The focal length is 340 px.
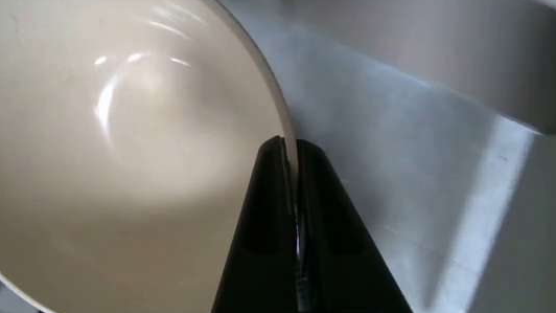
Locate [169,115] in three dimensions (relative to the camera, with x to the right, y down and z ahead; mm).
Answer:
(-53, -20, 168)

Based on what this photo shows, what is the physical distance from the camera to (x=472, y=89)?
432 mm

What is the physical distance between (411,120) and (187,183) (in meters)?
0.505

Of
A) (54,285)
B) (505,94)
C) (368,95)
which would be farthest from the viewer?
(368,95)

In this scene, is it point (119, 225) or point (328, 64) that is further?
point (328, 64)

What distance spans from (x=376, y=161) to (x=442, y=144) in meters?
0.110

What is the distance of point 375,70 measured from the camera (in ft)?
1.940

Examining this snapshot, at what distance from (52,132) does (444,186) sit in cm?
58.9

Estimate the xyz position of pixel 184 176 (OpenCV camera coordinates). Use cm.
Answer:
(-4.7, 1.0, 17.1)

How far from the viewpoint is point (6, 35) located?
13.9 cm

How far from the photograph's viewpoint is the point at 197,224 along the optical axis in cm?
16.6

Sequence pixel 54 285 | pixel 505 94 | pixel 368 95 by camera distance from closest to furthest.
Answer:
pixel 54 285 < pixel 505 94 < pixel 368 95

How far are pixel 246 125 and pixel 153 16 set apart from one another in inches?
2.34

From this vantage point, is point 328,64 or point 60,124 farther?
point 328,64

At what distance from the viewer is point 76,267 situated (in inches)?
6.23

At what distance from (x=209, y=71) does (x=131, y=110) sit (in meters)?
0.049

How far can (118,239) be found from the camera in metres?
0.169

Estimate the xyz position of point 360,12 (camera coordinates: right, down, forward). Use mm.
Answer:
(102, -179, 433)

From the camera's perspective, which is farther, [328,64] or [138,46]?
[328,64]

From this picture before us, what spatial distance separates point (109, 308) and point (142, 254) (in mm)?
27

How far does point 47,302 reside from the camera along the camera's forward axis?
0.143 metres

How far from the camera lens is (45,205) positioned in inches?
6.35

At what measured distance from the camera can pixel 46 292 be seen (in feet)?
0.475
